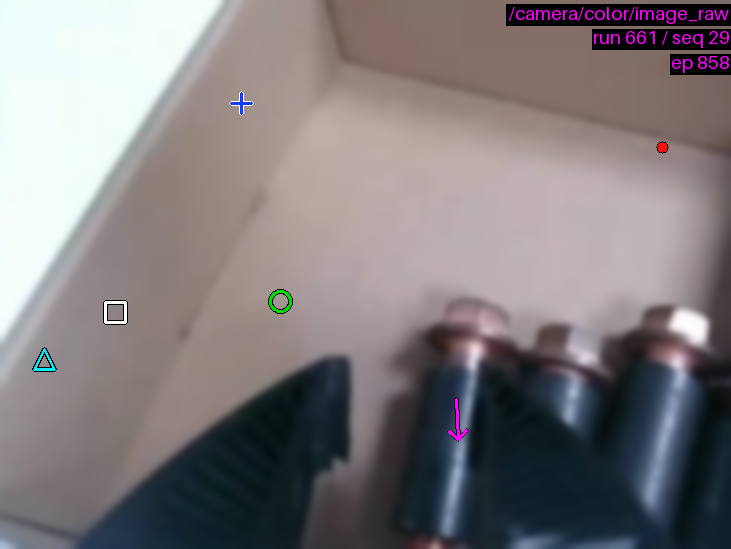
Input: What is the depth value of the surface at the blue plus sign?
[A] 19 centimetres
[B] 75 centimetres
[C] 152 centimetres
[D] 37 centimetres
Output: A
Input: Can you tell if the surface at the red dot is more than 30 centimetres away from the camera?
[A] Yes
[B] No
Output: B
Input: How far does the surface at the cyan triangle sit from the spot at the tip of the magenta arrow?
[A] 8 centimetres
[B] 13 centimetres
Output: A
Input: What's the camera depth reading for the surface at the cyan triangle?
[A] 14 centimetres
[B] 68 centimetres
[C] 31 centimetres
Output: A
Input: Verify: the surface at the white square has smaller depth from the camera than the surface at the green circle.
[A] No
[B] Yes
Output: B
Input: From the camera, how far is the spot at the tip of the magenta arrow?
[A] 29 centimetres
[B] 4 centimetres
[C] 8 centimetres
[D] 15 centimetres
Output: D
